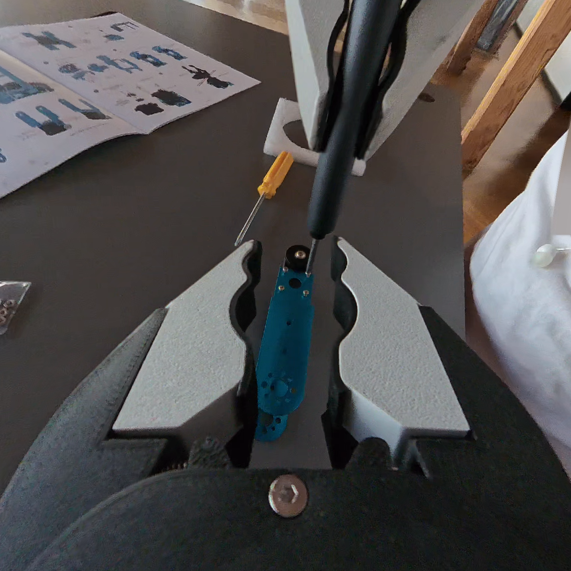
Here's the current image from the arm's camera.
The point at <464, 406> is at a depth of 66 mm.
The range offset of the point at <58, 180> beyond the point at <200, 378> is 213 mm.
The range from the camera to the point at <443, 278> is 292 mm.
